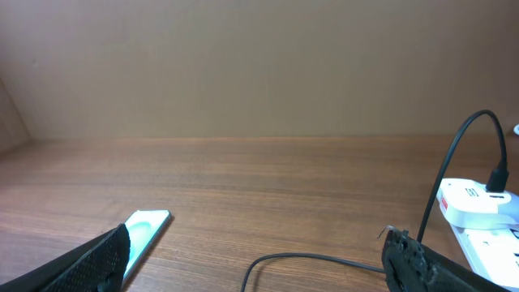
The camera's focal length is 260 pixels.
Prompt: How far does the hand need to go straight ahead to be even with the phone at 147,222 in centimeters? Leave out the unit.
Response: 24.0

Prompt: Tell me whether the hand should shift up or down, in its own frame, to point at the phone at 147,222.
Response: down

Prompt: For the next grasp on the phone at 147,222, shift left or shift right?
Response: left

